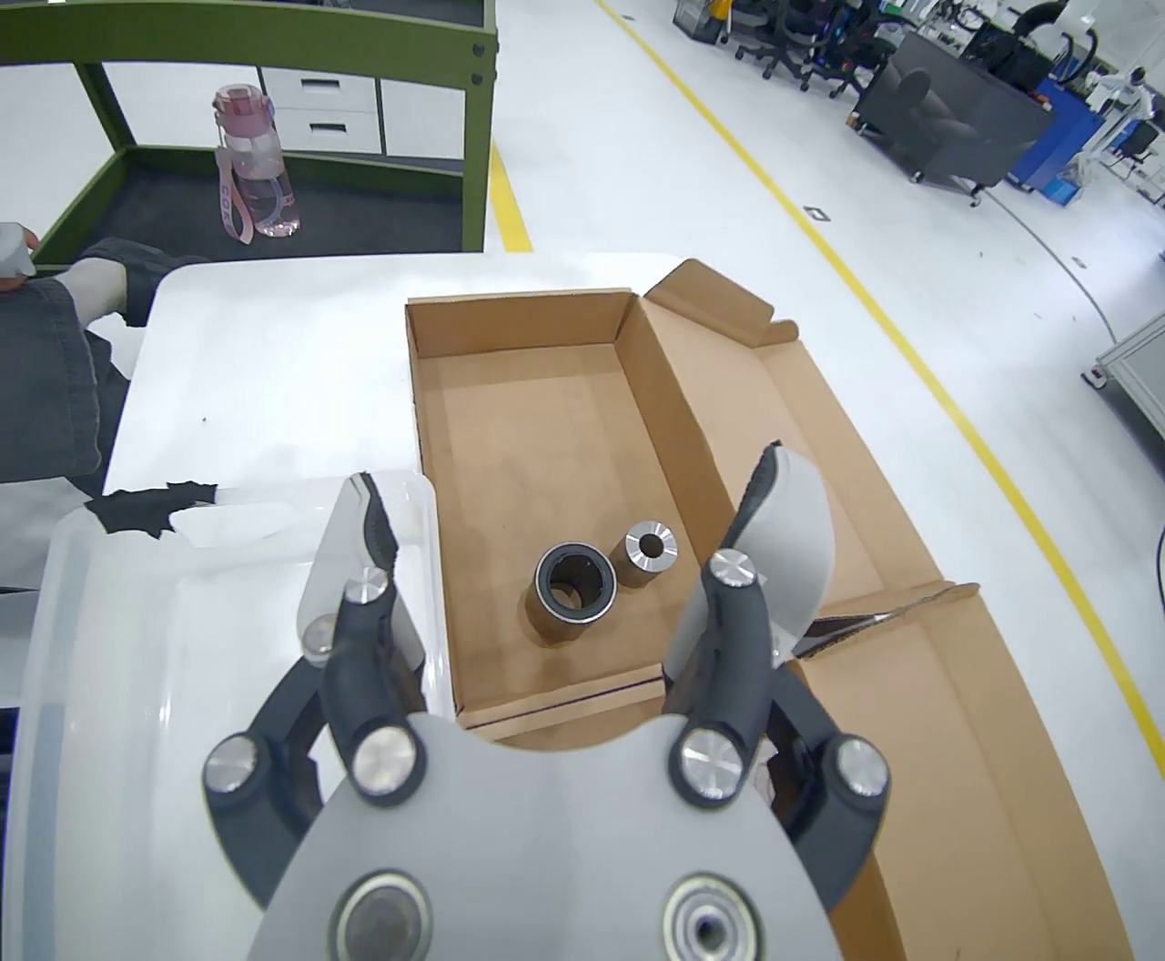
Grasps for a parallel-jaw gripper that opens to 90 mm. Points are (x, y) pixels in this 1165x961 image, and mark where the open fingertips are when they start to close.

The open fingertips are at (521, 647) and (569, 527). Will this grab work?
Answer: Yes

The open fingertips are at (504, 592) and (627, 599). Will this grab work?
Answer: Yes

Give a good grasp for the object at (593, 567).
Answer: [[527, 554], [607, 631]]

